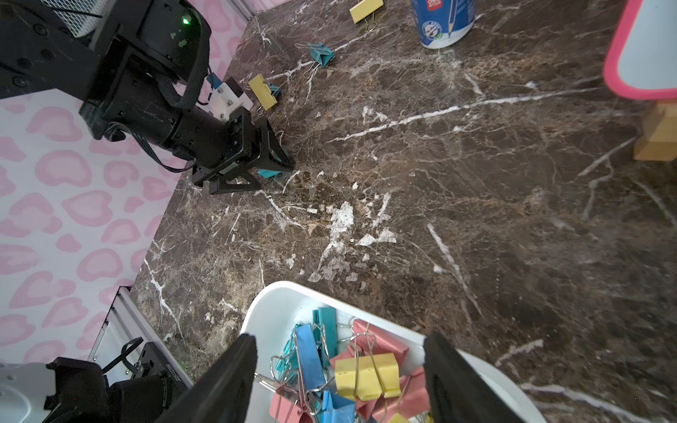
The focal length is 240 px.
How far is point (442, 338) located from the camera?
0.088 meters

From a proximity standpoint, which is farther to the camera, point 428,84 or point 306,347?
point 428,84

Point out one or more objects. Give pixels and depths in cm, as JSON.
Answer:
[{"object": "teal clip", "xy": [322, 52], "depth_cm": 39.8}]

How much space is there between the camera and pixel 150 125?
0.732 ft

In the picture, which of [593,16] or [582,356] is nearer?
[582,356]

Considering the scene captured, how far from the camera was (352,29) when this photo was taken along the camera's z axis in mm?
399

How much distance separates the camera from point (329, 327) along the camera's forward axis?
24.6 cm

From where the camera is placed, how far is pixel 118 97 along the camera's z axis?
7.81 inches

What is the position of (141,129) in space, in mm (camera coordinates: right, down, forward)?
(-183, -73, 223)

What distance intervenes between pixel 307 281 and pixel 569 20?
0.373 meters

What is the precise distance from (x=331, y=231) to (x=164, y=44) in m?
0.235

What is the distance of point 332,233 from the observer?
11.68 inches

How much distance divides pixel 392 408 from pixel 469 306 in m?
0.099

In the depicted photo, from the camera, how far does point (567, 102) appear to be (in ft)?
0.694

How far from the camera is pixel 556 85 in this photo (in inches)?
8.65

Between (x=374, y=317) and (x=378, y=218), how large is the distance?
118 millimetres

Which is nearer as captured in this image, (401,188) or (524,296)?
(524,296)

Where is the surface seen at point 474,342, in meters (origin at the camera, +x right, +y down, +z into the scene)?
(0.114, 0.100, 0.194)
